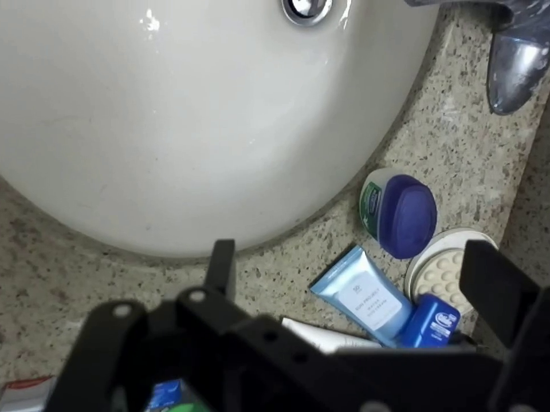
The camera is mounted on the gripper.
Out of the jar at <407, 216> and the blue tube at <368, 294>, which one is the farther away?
The blue tube is deeper.
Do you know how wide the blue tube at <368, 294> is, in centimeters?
Best guess: 4.7 cm.
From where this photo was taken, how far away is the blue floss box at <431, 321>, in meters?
The blue floss box at <431, 321> sits about 0.342 m away.
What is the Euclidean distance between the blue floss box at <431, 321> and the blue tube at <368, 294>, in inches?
Somewhere around 2.2 in.
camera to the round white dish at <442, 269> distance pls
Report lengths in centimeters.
34.7 cm from the camera.
